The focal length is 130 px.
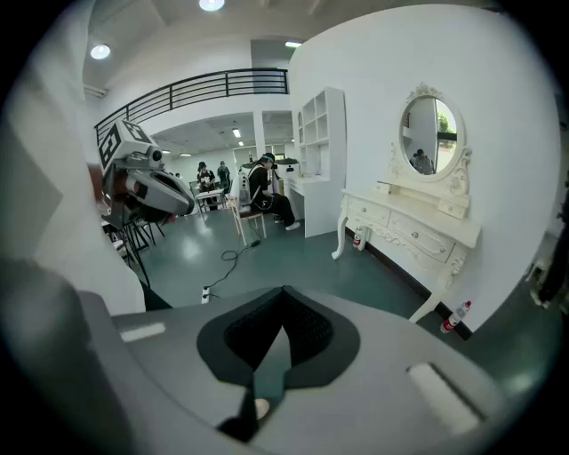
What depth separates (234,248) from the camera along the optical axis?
187.1cm

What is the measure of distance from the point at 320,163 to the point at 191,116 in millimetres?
3371

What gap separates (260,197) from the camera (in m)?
1.80

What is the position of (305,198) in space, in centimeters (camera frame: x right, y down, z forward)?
(27.2, -34.1, 170.4)

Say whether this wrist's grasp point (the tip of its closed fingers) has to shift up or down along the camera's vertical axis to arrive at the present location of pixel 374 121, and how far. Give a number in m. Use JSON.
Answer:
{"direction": "up", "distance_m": 1.106}

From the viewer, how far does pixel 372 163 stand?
1.23 meters

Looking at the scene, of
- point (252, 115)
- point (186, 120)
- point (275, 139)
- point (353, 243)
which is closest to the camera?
point (353, 243)

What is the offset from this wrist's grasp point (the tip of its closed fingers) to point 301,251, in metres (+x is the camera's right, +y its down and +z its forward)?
(0.229, 0.291, 1.571)

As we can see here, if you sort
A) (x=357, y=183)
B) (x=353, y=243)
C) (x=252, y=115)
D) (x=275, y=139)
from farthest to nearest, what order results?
(x=275, y=139) > (x=252, y=115) > (x=353, y=243) > (x=357, y=183)

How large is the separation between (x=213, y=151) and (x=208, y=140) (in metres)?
0.42

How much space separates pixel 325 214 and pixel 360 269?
0.89 metres

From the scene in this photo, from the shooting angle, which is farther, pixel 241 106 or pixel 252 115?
pixel 252 115

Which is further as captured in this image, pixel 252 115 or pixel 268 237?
pixel 252 115

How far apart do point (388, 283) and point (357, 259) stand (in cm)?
44.8

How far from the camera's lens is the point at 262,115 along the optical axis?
3.12m

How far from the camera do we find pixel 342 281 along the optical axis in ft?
3.96

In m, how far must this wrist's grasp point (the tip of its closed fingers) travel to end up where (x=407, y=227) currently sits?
0.89

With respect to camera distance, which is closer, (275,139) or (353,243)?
(353,243)

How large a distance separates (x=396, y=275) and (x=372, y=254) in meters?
0.38

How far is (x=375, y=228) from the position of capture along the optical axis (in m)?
0.87

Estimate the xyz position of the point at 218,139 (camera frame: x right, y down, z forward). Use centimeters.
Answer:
(-228.5, -294.5, 392.3)

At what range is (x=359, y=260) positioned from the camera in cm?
141.1

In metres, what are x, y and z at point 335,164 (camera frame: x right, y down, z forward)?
(0.670, -0.786, 1.607)

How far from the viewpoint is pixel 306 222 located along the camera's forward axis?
1862mm

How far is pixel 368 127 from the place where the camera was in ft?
3.65

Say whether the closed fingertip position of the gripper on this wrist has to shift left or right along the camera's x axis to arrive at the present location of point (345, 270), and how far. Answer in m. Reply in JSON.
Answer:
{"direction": "right", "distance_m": 0.661}

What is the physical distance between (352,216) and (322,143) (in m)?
1.37
